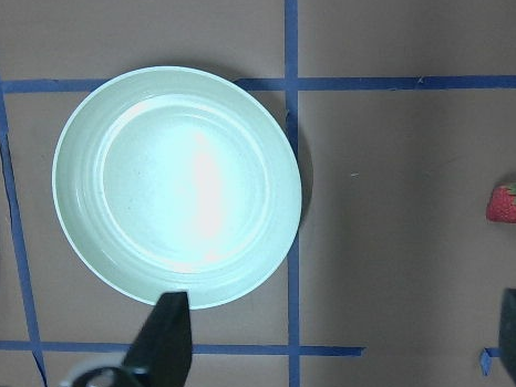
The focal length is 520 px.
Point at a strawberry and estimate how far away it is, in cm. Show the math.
Position in the image: (511, 205)
Edge pixels: (509, 184), (509, 222)
Apparent span = 222 - 184 = 38 px
Physical span ≈ 3.0 cm
Distance from the camera = focal length * physical span / apparent span = 520 * 3.0 / 38 = 41.1 cm
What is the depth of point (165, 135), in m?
0.411
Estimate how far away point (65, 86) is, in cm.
41.1
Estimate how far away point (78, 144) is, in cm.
40.5
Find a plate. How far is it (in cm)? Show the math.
Position in the image: (176, 179)
Edge pixels: (52, 173), (300, 199)
Apparent span = sqrt((300 - 52)^2 + (199 - 173)^2) = 249 px
Physical span ≈ 19.5 cm
Distance from the camera = focal length * physical span / apparent span = 520 * 19.5 / 249 = 40.7 cm
